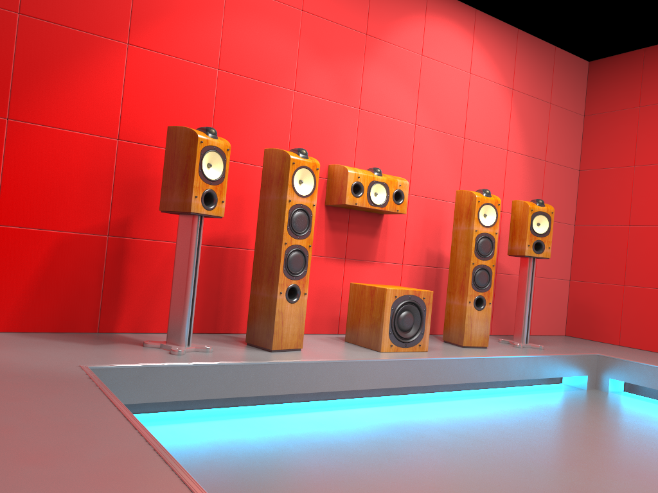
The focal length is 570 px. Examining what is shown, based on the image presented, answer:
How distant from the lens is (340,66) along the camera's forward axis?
3.68 metres

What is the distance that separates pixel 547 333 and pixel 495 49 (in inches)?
96.0

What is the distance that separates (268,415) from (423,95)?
255 centimetres

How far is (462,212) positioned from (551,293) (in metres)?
1.71

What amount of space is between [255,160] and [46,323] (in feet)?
4.67

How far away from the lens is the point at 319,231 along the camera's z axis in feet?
11.9

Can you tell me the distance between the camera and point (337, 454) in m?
2.19

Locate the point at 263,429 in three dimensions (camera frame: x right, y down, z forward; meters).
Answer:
(-0.28, 0.77, 2.41)

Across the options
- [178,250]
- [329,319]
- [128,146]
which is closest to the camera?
[178,250]

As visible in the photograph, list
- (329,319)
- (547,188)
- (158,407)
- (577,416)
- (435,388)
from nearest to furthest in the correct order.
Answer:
(158,407), (577,416), (435,388), (329,319), (547,188)

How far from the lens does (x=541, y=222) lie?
4.03 m

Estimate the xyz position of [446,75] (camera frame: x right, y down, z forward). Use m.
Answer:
(0.87, -1.26, 4.21)

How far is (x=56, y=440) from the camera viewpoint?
1.37 metres

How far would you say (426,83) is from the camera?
13.4ft

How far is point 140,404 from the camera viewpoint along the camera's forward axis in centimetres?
246

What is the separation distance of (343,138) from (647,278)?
2782 millimetres

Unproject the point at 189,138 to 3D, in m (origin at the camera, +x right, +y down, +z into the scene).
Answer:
(-0.64, -0.49, 2.60)

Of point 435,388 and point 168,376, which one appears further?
point 435,388

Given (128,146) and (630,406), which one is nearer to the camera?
(128,146)

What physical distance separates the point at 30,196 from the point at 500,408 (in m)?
2.68

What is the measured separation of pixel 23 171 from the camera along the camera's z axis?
8.87 feet

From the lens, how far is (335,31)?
12.0 ft

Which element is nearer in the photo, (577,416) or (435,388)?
(577,416)
